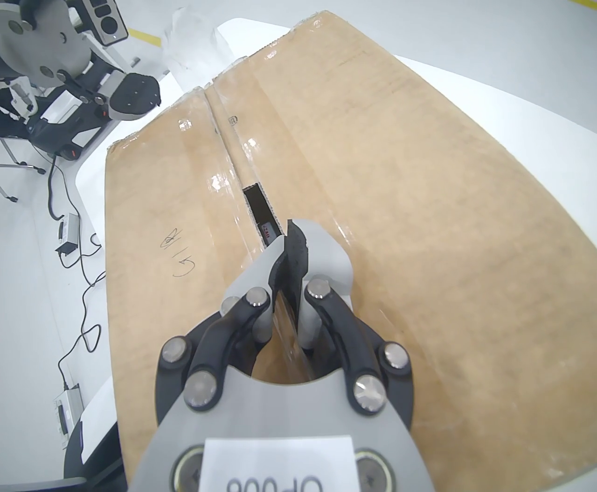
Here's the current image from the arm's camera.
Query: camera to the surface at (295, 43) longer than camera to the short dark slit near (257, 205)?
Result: Yep
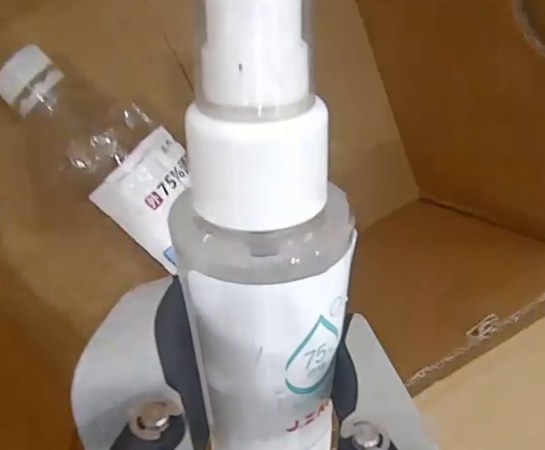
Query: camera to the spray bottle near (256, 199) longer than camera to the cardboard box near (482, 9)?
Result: Nope
